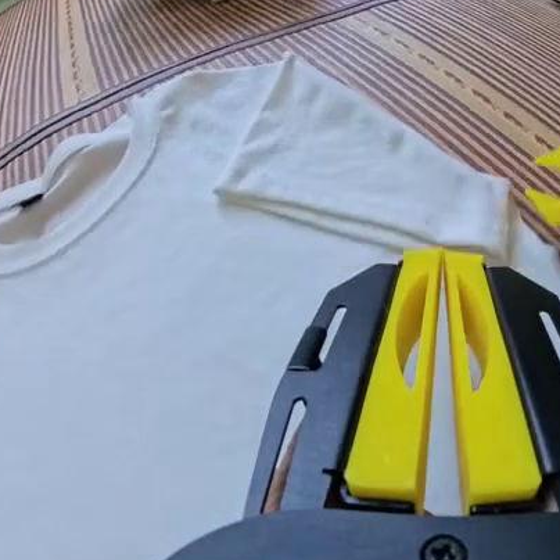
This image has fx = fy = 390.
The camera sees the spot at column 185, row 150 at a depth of 37.8cm.
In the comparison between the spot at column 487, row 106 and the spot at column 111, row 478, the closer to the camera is the spot at column 111, row 478.
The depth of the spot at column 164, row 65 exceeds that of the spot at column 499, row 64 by 10.1cm.
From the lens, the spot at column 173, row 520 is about 23.5cm away.
